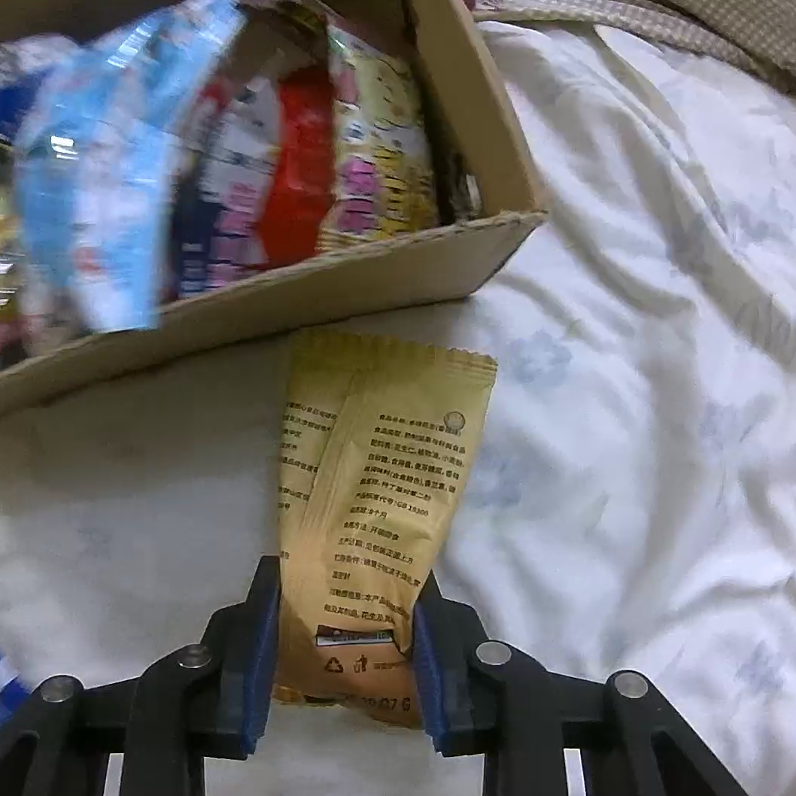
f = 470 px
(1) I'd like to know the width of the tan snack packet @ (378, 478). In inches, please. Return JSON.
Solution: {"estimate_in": 1.6}
